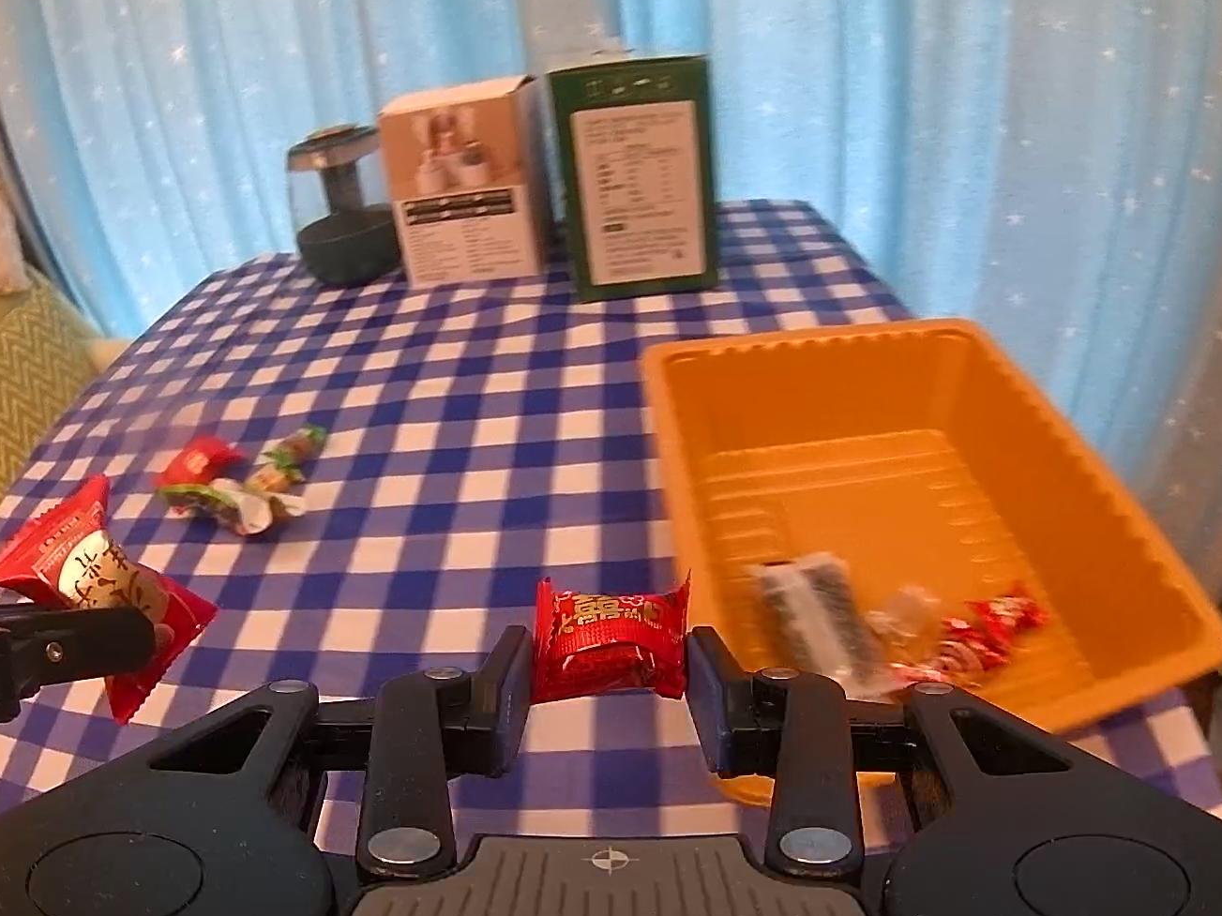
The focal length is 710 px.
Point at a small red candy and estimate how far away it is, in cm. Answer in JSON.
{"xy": [611, 643], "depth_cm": 13.8}
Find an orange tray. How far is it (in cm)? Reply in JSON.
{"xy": [1127, 521], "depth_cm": 25.0}
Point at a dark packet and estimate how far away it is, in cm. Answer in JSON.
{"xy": [813, 610], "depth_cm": 29.3}
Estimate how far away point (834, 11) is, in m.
0.636
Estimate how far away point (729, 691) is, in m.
0.101
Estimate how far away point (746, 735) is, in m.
0.092
